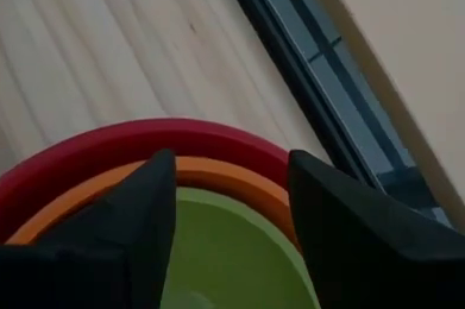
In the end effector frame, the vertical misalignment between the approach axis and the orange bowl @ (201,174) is 5cm down.
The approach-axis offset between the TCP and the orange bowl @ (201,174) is 8cm.
